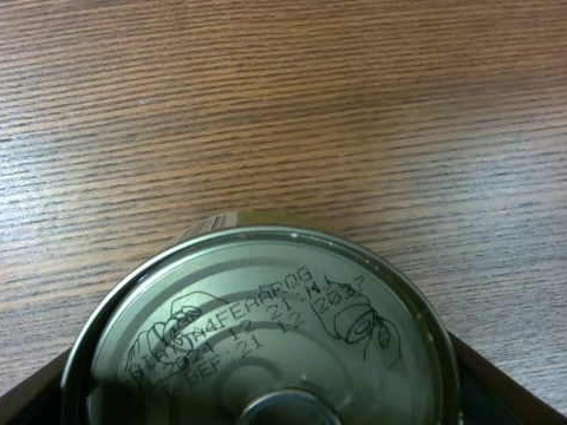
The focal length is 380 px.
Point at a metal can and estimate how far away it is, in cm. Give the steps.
Location: (266, 328)
Opposite edges: (91, 318), (437, 318)
Size in the image = 437 - 91 = 346 px
Real size: about 6.5 cm
Depth = focal length * real size / size in the image = 380 * 6.5 / 346 = 7.1 cm
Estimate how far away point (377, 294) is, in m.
0.07
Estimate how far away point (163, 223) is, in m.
0.14
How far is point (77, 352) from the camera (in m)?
0.07
